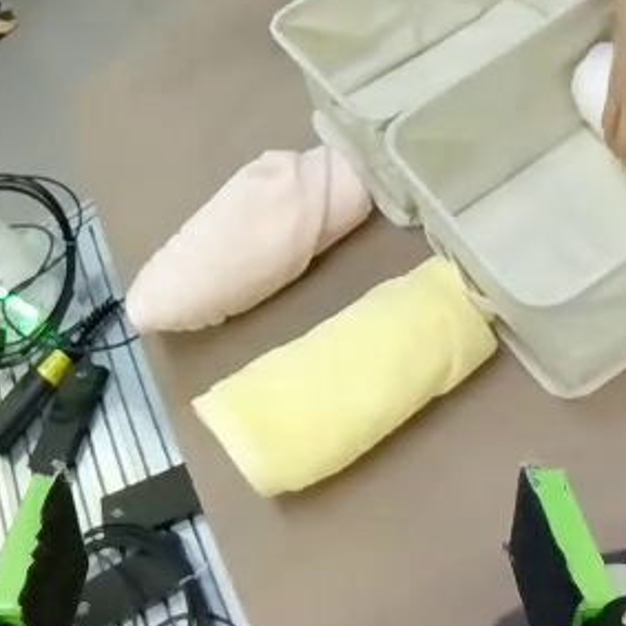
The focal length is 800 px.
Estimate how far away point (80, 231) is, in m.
1.162
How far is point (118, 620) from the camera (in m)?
0.763
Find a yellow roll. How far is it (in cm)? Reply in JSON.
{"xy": [319, 399], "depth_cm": 57.4}
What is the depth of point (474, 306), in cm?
58.1
